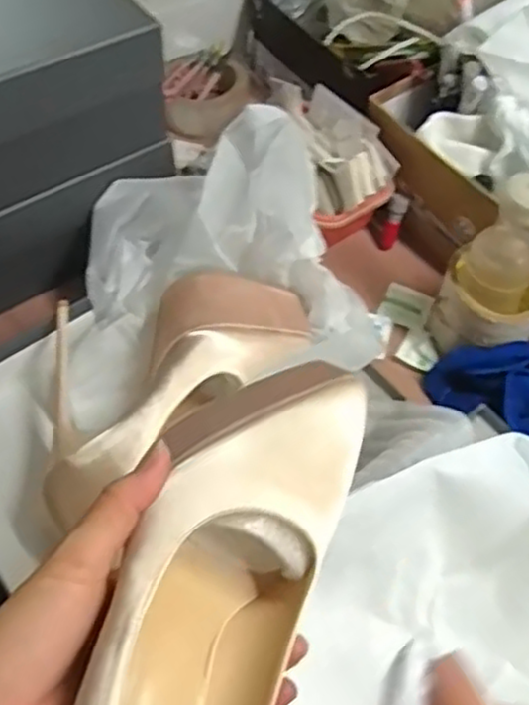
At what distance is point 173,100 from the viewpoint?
76.9 cm

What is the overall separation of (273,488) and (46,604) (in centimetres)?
9.6

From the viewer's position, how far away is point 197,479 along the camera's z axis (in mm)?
318

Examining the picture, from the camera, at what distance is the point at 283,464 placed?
1.045 ft

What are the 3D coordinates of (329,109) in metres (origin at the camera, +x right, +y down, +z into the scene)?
(0.065, -0.242, 0.703)

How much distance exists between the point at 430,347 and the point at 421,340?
1.0 cm

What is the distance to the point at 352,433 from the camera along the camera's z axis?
0.33 m

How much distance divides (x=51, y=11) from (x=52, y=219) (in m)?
0.17

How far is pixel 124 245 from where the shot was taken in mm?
613

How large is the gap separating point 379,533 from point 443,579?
9.2 centimetres

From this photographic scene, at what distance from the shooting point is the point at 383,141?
2.285ft

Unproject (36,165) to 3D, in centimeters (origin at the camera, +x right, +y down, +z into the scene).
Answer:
(-17.6, -14.5, 56.5)

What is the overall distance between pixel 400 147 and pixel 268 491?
1.563 feet

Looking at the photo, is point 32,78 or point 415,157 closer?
point 32,78

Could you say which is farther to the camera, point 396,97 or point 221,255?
point 396,97

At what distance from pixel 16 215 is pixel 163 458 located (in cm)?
34.7

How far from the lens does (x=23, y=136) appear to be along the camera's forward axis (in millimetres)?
531

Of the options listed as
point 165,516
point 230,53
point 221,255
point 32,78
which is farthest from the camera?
point 230,53

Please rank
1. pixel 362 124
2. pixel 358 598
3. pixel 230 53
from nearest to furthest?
pixel 358 598, pixel 362 124, pixel 230 53

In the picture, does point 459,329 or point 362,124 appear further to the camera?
point 362,124

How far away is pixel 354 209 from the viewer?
0.66 metres

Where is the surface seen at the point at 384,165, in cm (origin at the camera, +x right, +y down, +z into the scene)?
(11.4, -17.7, 66.9)

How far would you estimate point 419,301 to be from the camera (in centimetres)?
68.5
